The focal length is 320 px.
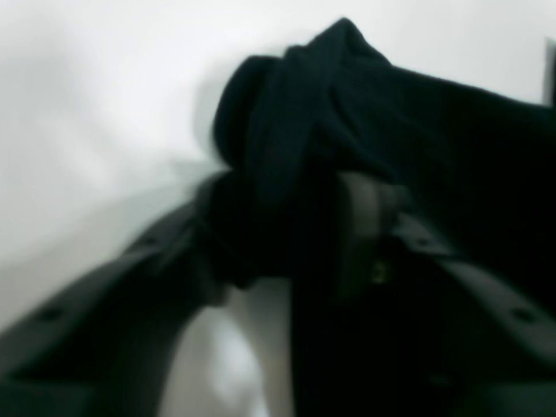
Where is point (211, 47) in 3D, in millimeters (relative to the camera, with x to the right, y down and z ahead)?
(-25, -62, 122)

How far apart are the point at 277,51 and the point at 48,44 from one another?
8.1cm

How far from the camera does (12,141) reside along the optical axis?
0.345 feet

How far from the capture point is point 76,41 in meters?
0.116

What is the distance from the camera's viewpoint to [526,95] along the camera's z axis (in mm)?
140

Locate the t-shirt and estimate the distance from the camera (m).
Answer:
(436,116), 0.118 m

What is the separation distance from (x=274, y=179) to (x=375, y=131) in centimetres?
4.3

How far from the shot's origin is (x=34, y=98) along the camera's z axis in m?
0.109

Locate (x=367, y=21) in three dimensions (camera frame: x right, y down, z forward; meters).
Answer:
(0.040, -0.083, 0.138)

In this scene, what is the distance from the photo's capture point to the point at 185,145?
11.1 cm

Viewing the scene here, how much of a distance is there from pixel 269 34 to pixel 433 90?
0.224 ft

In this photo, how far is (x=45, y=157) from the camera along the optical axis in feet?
0.346

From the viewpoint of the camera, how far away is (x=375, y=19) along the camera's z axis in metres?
0.138

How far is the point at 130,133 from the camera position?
4.37 inches
